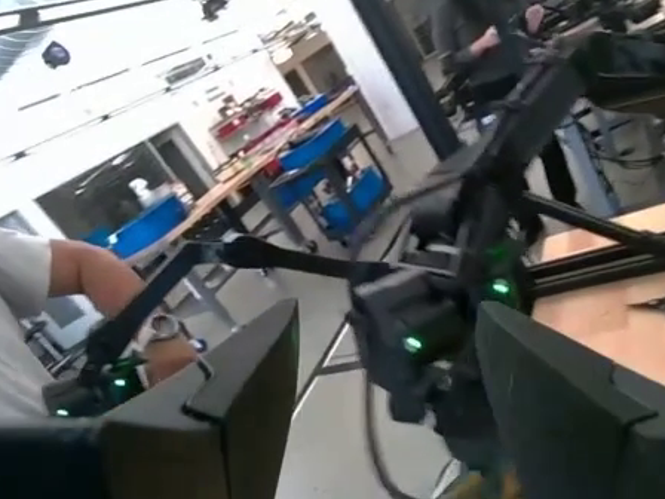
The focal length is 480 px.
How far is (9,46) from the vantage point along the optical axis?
348.0 centimetres

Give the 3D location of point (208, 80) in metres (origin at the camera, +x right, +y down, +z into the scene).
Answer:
(-1.382, -1.885, 5.399)

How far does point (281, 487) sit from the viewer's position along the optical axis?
2120 millimetres

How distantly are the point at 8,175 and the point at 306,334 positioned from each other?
3432 millimetres

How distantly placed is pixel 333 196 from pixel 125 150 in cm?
252.3

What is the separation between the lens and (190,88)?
5.334 metres

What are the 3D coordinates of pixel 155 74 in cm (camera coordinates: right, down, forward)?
(-189.4, -186.7, 517.5)

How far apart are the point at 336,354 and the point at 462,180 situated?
103.17 inches

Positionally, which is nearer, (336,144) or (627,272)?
(627,272)

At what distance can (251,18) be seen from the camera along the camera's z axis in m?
5.485

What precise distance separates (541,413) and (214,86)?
5816mm

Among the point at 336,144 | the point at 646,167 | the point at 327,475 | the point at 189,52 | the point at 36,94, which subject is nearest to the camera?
the point at 327,475

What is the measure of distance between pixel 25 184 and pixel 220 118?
2.046m

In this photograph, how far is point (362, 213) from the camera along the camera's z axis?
3.939 m

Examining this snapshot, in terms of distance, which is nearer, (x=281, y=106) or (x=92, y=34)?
(x=92, y=34)

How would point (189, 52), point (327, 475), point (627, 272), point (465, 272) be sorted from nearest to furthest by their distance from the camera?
point (465, 272), point (627, 272), point (327, 475), point (189, 52)

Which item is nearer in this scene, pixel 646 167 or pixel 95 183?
pixel 646 167

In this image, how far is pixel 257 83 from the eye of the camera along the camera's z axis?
5.569m

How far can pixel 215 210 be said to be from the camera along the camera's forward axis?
4.245 meters

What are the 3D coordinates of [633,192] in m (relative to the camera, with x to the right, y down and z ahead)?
(1.365, -0.259, 2.128)

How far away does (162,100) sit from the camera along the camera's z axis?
17.160ft

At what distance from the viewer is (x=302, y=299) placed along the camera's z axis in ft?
12.731

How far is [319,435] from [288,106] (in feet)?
14.151
